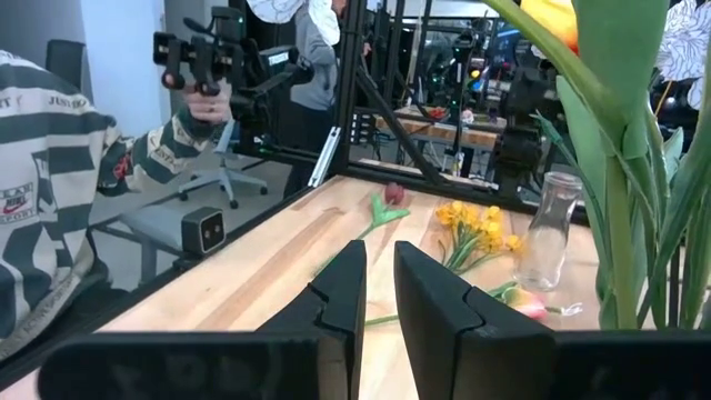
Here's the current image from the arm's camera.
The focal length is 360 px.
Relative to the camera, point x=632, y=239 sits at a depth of 11.2 centimetres.
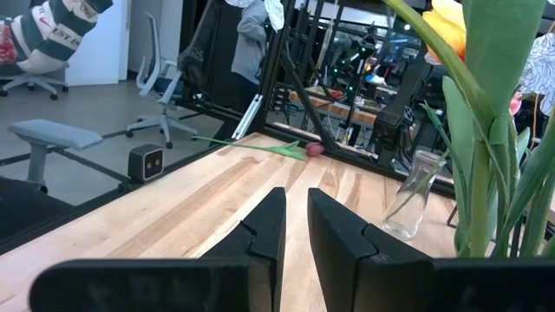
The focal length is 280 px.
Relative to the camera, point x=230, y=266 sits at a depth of 3.3 centimetres.
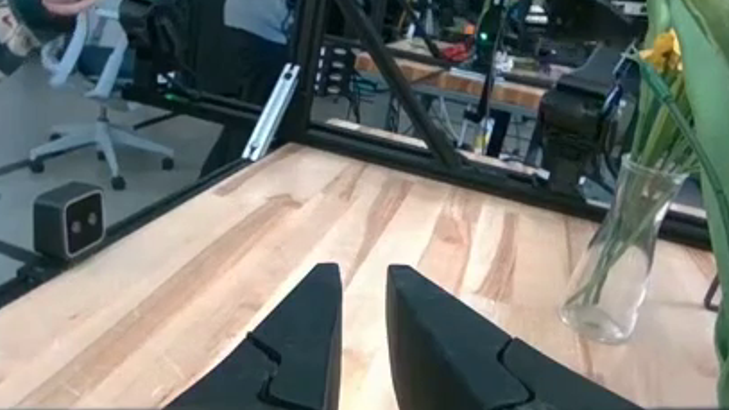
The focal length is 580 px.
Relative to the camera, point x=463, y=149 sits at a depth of 82.8 centimetres.
